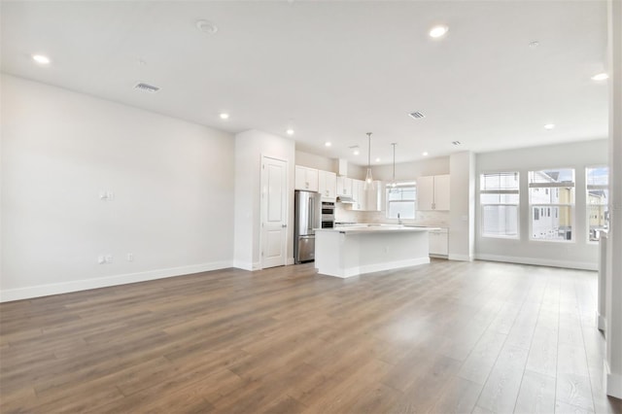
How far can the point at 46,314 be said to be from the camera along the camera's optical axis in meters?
3.40

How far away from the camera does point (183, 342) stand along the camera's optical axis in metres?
2.71

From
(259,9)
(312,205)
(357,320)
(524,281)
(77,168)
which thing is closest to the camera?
(259,9)

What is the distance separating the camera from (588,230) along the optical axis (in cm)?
661

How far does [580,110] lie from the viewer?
4719 millimetres

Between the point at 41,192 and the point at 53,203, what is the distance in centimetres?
20

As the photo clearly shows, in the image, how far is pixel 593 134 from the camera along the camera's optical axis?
6.15 meters

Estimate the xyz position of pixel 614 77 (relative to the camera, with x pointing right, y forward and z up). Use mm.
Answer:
(2100, 2008, 897)

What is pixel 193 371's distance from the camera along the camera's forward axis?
221 cm

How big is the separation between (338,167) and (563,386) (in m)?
7.43

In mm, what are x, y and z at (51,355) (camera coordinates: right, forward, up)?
(-2195, 2461, -1256)

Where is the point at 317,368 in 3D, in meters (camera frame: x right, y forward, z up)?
(0.05, 2.27, -1.27)

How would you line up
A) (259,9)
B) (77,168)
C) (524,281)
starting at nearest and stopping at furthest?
(259,9) < (77,168) < (524,281)

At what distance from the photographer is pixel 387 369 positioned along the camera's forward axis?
2.27 meters

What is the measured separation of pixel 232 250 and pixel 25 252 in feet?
11.0

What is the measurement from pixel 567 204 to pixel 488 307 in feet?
16.6

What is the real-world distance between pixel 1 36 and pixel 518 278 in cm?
830

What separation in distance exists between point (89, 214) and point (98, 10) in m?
3.10

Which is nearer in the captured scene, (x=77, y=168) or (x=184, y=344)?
(x=184, y=344)

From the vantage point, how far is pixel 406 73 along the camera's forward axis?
358 cm

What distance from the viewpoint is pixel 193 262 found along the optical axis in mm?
5836

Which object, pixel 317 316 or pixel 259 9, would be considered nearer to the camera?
pixel 259 9

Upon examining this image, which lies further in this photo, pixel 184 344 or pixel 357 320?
pixel 357 320
